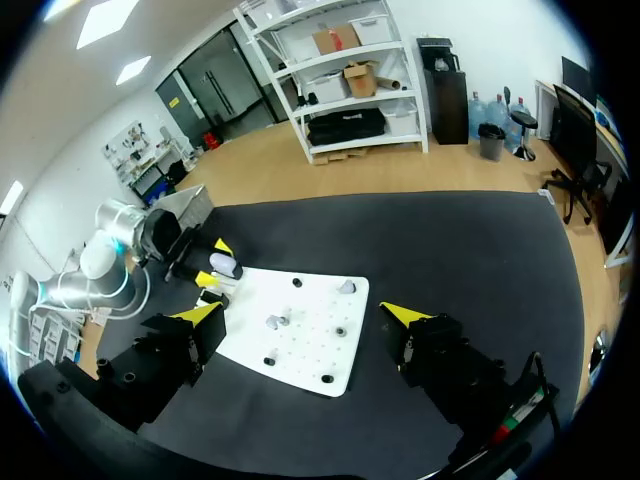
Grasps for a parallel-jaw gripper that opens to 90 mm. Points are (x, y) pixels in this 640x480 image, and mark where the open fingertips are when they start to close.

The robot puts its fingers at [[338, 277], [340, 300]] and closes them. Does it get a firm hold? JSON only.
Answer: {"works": false, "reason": "slips"}

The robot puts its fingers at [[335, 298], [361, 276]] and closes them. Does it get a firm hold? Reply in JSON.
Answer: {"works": false, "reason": "slips"}

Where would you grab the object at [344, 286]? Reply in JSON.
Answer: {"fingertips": [[348, 276], [348, 299]]}

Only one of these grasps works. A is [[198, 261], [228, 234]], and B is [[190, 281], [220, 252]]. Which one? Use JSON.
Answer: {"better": "A", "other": "finger_hits_object"}

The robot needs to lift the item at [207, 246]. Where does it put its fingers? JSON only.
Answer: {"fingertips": [[212, 268], [238, 241]]}

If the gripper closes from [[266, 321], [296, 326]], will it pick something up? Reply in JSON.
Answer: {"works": true}

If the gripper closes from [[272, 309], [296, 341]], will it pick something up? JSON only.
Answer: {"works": true}

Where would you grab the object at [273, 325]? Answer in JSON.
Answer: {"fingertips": [[276, 337], [283, 312]]}

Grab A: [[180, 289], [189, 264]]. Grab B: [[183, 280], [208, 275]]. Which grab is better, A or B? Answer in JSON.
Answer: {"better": "A", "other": "finger_hits_object"}

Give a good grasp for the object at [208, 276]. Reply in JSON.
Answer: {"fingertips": [[188, 291], [197, 263]]}

